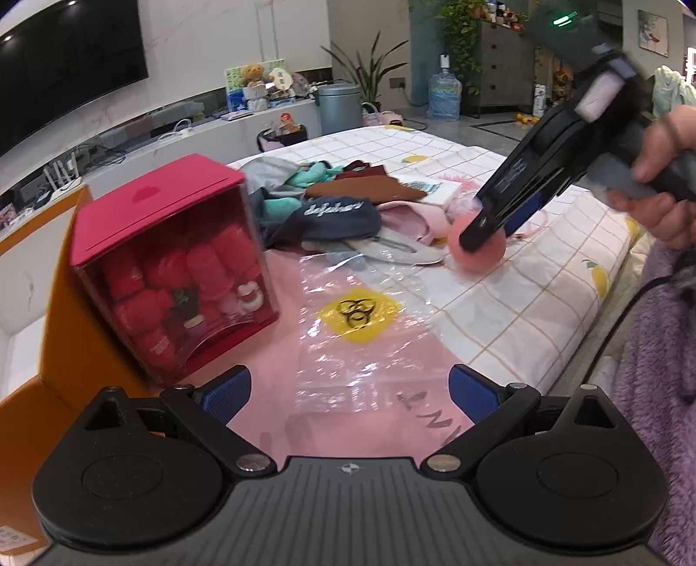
Need the camera-distance difference: the spot at (296, 79) minus the spot at (592, 301). In meters, please. Number only.
Answer:
1.46
distance camera the spot at (342, 149)
In meters, please. Number only.
Answer:
0.55
Please report the distance between the lens and the spot at (556, 66). In meters, please. Number only.
Answer:
3.12
Need to know the nearer one: the spot at (356, 91) or the spot at (356, 416).
Answer:
spot at (356, 416)
Measure how far the spot at (356, 416) and the spot at (356, 91) are from each other. In meters, please. Number only.
Answer:
1.78
What's the distance to the spot at (385, 21) from the camera position (meters)? Number only.
Answer:
1.80
Can you measure the spot at (556, 66) to the spot at (592, 301) (meters)? Number only.
Answer:
5.12
